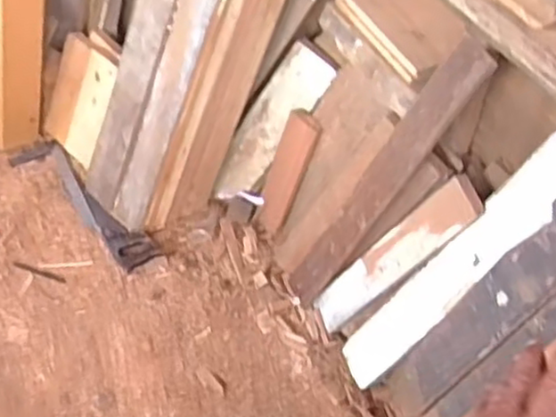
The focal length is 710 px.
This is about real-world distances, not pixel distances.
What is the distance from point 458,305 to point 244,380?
0.486 m

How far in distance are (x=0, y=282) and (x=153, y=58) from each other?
0.604m

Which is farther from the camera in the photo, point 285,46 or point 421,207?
point 285,46

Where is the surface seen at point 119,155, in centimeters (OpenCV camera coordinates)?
(-36.1, -12.1, 164.9)

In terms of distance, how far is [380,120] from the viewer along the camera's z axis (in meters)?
1.411

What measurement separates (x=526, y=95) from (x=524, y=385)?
79.7 centimetres

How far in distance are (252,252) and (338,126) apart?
0.376 metres

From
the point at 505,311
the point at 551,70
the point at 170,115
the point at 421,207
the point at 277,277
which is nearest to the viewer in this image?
the point at 551,70

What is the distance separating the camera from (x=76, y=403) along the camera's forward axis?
1473mm

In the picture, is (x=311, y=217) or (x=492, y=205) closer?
(x=492, y=205)

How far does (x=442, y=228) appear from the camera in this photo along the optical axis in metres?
1.313

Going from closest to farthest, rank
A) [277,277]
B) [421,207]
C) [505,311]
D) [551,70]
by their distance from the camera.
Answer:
[551,70], [505,311], [421,207], [277,277]

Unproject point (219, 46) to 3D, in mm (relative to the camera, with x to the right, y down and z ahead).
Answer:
(-115, -320, 1416)

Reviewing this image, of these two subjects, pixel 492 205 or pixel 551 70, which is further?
pixel 492 205

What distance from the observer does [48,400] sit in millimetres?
1476

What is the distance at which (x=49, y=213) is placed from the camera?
67.13 inches

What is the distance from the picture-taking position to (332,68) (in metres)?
1.510

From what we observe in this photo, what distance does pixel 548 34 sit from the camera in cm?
101.0

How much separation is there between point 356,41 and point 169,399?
2.681 ft

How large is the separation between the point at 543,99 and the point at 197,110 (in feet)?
2.300

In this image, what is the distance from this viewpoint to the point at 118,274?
1.604 meters

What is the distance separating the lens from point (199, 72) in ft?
4.731

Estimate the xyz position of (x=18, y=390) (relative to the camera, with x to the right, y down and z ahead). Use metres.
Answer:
(-0.531, 0.373, 1.485)
